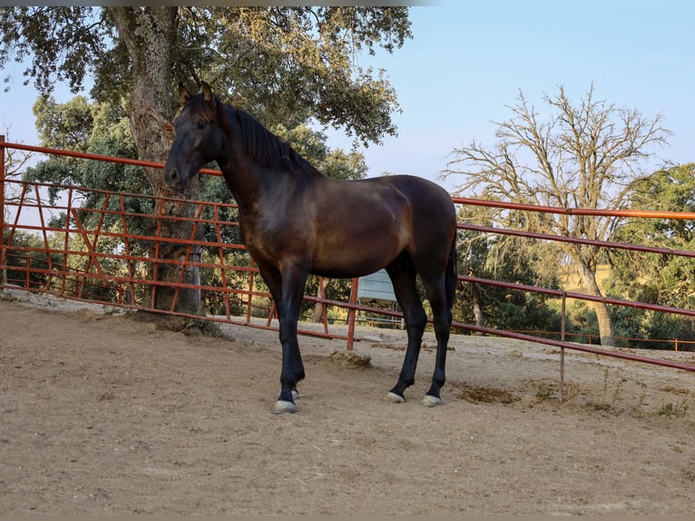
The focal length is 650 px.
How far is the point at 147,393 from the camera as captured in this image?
4008 millimetres

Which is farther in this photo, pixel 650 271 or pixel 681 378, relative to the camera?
pixel 650 271

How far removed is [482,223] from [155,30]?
59.9 feet

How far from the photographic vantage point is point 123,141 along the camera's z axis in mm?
19953

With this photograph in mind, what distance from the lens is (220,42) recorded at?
9195 millimetres

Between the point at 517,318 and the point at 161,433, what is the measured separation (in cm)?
2411

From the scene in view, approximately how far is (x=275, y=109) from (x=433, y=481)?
322 inches

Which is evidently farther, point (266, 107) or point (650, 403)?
point (266, 107)

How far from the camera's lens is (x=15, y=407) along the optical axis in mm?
3459

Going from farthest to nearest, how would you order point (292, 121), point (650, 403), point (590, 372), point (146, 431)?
1. point (292, 121)
2. point (590, 372)
3. point (650, 403)
4. point (146, 431)

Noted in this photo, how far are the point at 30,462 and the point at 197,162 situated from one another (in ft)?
6.59

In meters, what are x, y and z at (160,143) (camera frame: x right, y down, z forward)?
(-2.03, -1.26, 7.01)

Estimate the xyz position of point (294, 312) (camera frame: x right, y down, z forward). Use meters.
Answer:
(-0.34, 0.33, 4.12)

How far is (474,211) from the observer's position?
23.9m

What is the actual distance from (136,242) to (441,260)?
16.4 meters

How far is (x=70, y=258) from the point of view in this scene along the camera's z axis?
22.0m

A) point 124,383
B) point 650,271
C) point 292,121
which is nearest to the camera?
point 124,383

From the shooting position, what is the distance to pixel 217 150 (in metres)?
4.13

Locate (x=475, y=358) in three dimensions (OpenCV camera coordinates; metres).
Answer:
(1.45, 1.10, 7.31)

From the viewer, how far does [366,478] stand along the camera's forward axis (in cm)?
294

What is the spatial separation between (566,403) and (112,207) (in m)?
17.3

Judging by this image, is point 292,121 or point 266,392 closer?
point 266,392

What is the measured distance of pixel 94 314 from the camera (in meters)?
6.58
